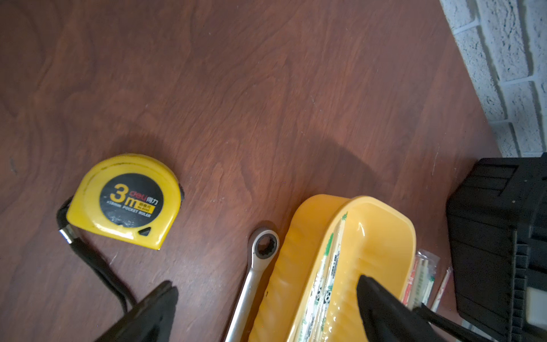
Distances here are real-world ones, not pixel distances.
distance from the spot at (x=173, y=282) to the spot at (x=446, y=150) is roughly 501 millimetres
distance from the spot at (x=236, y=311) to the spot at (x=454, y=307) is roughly 664 millimetres
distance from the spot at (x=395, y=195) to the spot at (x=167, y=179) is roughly 334 millimetres
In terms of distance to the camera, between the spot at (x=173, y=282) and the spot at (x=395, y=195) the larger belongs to the spot at (x=395, y=195).
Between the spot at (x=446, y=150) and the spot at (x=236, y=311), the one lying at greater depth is the spot at (x=446, y=150).
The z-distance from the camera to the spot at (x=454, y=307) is 521 millimetres.
